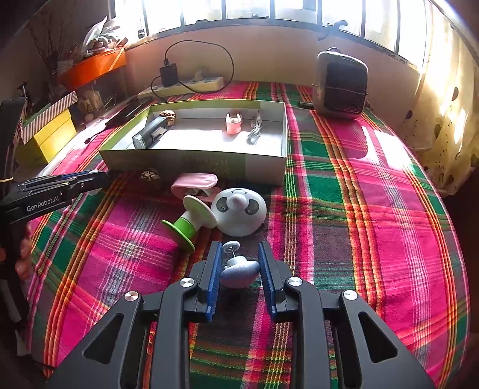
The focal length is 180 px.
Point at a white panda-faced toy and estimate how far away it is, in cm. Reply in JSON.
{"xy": [238, 209], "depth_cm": 14.3}
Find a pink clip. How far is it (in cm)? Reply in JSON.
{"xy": [187, 184], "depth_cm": 15.8}
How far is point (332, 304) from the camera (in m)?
0.063
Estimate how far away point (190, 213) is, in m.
0.135
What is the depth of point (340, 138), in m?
0.248
